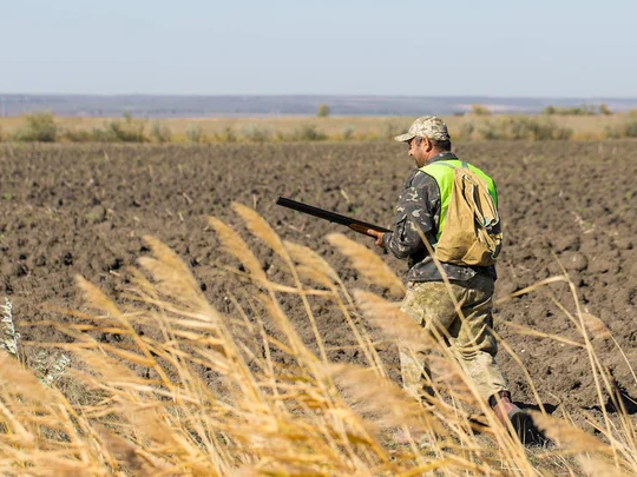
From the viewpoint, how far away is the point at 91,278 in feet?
33.5

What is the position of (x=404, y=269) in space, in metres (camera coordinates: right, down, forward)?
(0.96, 0.34, 10.65)

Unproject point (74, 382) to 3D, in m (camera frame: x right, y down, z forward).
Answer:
(-1.62, 0.96, 6.34)

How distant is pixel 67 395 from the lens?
6163mm

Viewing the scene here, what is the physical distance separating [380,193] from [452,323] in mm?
12317

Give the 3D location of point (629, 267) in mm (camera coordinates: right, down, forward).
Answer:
(3315, 315, 10104)

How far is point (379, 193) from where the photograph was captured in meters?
17.5

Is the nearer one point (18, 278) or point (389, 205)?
point (18, 278)

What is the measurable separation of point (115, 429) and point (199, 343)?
2785 mm

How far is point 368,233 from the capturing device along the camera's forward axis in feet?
18.2

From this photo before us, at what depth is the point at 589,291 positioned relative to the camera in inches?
366

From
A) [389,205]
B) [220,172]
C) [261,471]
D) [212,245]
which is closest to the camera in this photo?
[261,471]

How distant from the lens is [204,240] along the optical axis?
478 inches

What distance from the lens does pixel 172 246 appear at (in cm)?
1183

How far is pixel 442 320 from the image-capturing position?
202 inches

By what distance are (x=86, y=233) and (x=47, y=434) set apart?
7924 mm

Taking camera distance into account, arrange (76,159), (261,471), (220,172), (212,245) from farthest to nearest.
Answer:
(76,159)
(220,172)
(212,245)
(261,471)

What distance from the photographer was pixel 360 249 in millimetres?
1966

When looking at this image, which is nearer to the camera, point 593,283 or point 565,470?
point 565,470

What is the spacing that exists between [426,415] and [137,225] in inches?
481

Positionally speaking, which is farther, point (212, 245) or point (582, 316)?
point (212, 245)

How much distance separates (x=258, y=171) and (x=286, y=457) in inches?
828

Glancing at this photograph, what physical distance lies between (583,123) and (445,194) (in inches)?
2484
